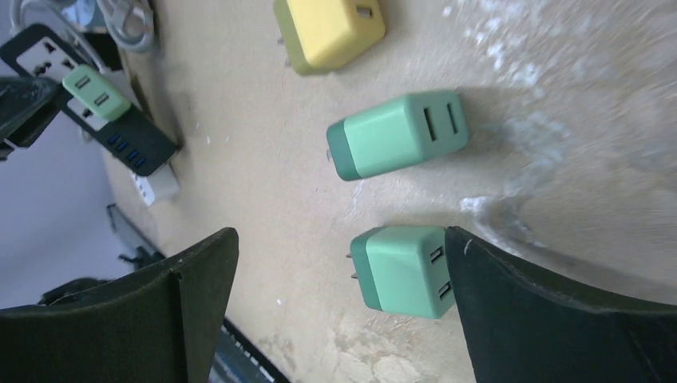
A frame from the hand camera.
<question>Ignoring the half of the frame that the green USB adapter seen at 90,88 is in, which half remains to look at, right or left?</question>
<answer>Right.</answer>
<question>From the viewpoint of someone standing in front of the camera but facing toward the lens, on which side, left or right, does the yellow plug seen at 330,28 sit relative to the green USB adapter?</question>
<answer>Left.</answer>
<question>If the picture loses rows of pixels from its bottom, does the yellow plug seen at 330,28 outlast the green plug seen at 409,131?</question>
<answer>Yes.</answer>
